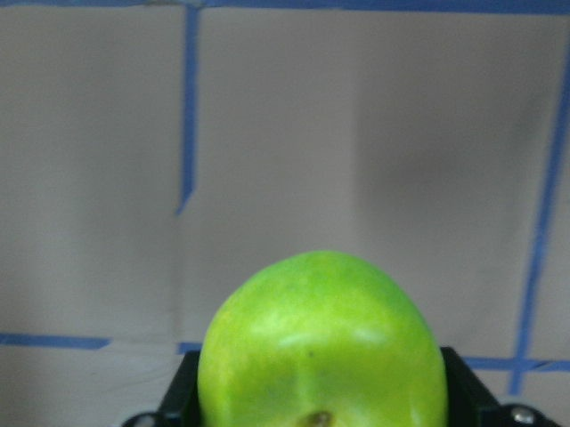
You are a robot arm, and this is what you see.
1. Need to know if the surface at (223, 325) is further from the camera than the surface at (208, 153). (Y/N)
N
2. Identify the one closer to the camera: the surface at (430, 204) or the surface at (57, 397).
The surface at (430, 204)
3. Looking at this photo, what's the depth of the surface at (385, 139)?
10.9 in
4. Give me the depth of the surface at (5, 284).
12.2 in
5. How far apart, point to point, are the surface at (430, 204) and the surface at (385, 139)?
2.1 in
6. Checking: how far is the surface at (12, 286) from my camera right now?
12.2 in
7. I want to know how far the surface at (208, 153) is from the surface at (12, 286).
7.2 in
